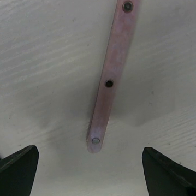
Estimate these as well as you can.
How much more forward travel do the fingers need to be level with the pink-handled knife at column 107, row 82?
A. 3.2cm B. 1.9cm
A

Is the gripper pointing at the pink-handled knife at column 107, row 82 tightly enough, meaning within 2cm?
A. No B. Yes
A

